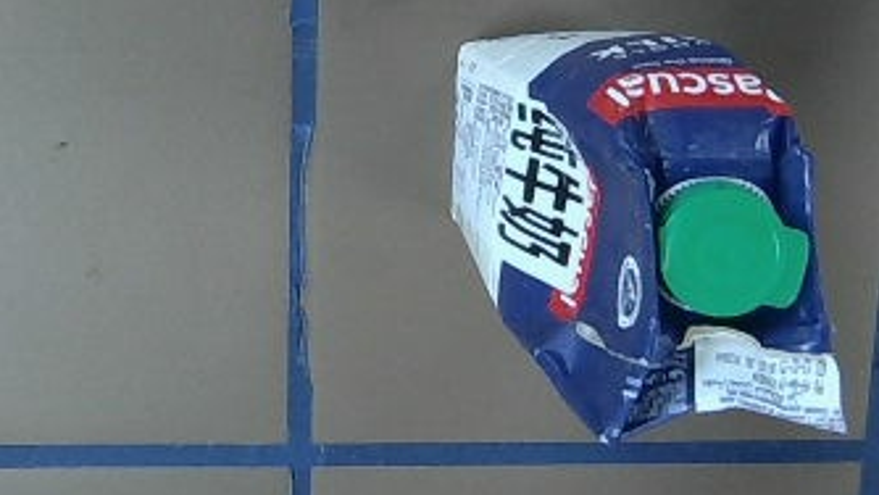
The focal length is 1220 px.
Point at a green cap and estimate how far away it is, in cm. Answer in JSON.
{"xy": [735, 259], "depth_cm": 28.7}
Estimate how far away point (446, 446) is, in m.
0.50
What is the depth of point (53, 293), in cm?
48.2
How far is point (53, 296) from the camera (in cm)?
48.2
